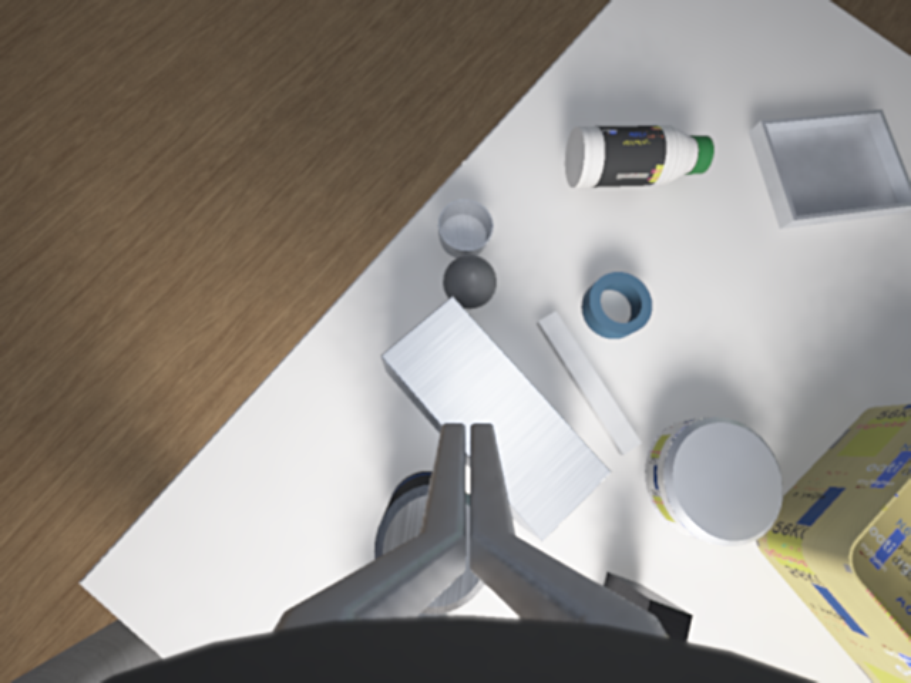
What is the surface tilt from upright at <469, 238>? around 90 degrees
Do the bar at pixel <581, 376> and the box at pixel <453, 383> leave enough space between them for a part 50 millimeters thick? no
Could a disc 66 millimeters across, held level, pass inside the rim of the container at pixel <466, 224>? no
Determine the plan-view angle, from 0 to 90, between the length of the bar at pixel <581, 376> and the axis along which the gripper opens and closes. around 59 degrees
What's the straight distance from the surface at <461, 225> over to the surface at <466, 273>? around 66 millimeters
